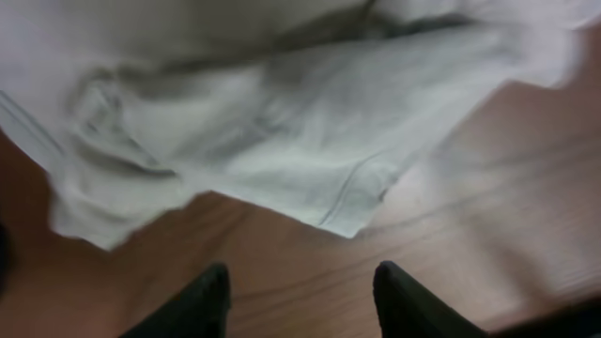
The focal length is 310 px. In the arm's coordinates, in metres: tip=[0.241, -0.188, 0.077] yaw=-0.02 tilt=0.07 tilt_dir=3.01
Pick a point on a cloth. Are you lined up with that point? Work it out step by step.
Cloth: at (291, 130)
Spot straight below the gripper: (311, 165)
Error right in the picture ≈ -0.010 m
Error up in the picture ≈ 0.020 m
Picture right, in the arm's axes = (cos(yaw), sin(yaw)) = (cos(-0.02), sin(-0.02)) = (1.000, -0.020)
Picture up, in the arm's axes = (-sin(yaw), cos(yaw)) = (0.020, 1.000)
Move = error right × picture right + error up × picture up = -0.010 × (1.000, -0.020) + 0.020 × (0.020, 1.000) = (-0.010, 0.020) m
Goal = tip + move = (0.241, -0.188) + (-0.010, 0.020) = (0.231, -0.168) m
Length of the move = √((-0.010)² + 0.020²) = 0.022 m
Lined up (within 0.02 m)? 0.022 ≥ 0.02, so no
